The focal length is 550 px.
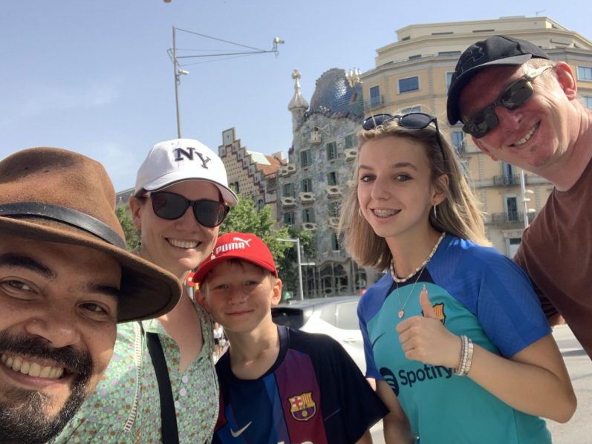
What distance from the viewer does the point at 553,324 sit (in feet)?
7.83

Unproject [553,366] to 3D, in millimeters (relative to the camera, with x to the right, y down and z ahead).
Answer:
(888, 499, 1877)

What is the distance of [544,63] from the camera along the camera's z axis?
2.20 metres

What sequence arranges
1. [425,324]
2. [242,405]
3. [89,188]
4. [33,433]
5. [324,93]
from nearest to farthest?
[33,433] < [89,188] < [425,324] < [242,405] < [324,93]

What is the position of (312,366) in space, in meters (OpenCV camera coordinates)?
(0.07, 0.61, 2.32)

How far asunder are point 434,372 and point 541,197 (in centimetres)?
4366

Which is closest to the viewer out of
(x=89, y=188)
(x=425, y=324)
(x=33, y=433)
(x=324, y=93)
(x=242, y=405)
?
(x=33, y=433)

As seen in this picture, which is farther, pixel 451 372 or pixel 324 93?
pixel 324 93

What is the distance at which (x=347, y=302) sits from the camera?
30.3ft

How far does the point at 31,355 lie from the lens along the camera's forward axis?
4.28ft

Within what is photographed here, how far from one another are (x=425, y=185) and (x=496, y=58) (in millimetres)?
557

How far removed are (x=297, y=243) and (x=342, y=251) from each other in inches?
205

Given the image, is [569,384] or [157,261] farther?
[157,261]

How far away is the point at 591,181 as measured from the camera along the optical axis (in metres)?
2.00

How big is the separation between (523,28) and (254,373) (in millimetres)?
49360

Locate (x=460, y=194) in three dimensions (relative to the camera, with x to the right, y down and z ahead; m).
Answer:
(0.71, -0.12, 2.39)

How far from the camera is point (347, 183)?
10.2 feet

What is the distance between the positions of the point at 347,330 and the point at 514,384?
22.9ft

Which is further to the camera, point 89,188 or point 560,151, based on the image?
point 560,151

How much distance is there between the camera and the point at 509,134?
7.16 ft

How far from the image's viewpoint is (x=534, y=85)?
2152 mm

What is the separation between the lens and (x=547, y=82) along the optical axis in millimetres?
2183

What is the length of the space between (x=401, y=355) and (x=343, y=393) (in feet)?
1.11
